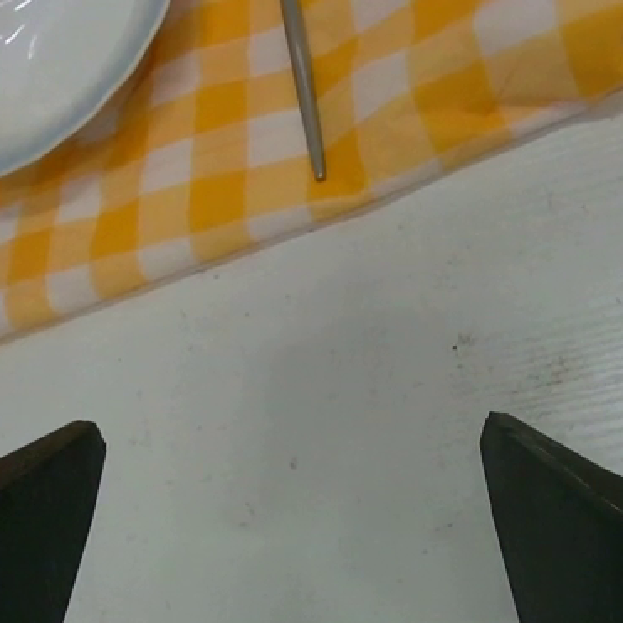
Where does the plate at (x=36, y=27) sit, left or right, with respect to the gripper? left
Looking down the gripper's axis, how far ahead of the tips is the plate (centimetres)? Round it. Say it as you would aloud. twenty-eight centimetres
Please tell me the depth of the cloth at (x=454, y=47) as seen from the camera. Use centimetres. Round it. Say it as you would aloud. twenty-two centimetres
Lateral offset direction of the cloth relative to the TCP: left or right? right
